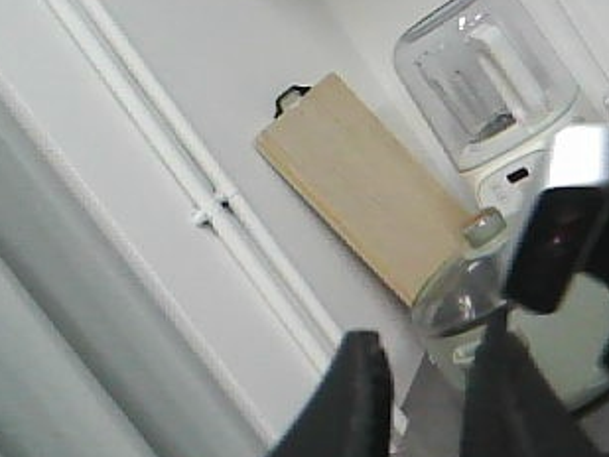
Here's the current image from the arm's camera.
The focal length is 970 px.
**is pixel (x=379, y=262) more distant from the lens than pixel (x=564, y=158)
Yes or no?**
yes

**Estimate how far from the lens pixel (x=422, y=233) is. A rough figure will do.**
129 cm

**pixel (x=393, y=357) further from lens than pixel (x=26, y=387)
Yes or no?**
yes

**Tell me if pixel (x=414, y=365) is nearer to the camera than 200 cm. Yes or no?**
yes

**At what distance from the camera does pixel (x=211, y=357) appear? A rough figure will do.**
98 cm

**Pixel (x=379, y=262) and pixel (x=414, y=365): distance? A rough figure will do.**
14 cm

